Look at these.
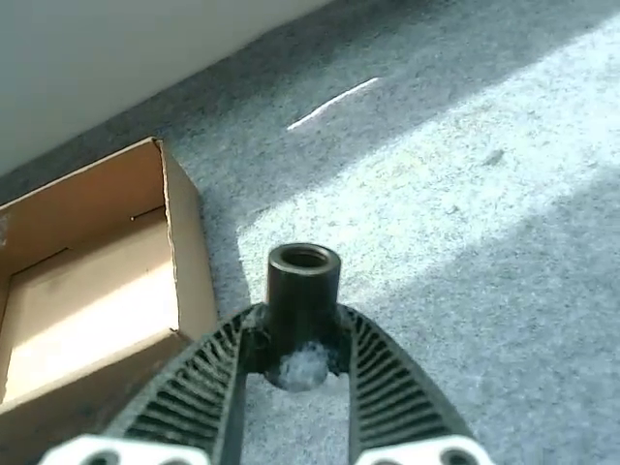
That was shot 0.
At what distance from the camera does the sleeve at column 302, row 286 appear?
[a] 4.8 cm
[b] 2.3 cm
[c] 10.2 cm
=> c
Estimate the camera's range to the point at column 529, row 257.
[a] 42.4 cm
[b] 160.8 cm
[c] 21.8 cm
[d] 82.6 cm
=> c
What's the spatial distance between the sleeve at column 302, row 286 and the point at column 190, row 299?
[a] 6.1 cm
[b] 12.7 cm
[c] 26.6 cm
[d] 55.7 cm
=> b
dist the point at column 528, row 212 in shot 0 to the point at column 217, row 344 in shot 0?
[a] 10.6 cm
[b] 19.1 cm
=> b
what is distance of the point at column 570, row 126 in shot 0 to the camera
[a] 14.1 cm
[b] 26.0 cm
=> b
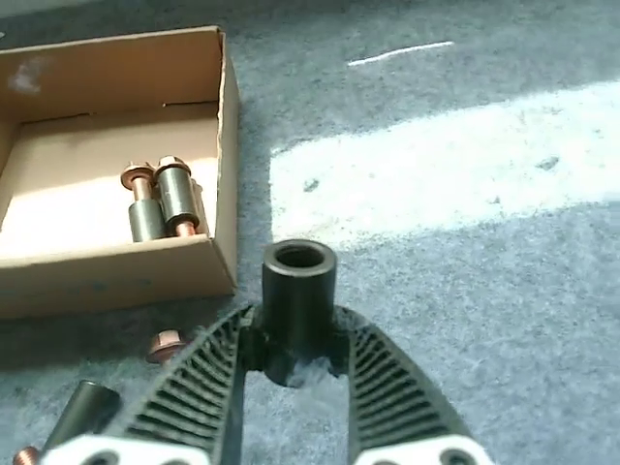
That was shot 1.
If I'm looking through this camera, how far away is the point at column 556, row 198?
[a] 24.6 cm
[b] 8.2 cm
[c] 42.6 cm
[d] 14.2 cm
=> a
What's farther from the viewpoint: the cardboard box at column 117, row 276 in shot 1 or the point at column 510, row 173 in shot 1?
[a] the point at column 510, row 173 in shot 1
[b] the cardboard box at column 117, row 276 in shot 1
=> a
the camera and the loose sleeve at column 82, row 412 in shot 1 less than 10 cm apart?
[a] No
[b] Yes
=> a
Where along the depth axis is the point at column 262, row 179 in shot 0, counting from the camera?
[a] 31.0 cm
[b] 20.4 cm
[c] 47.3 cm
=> a
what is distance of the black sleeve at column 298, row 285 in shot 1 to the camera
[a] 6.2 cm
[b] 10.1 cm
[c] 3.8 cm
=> b
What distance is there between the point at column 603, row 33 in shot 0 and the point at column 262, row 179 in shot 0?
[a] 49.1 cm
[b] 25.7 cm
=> b
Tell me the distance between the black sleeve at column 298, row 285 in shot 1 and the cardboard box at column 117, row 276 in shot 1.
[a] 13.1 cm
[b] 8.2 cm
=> a
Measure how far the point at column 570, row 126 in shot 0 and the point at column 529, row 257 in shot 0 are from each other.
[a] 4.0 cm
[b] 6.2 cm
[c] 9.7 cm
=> c
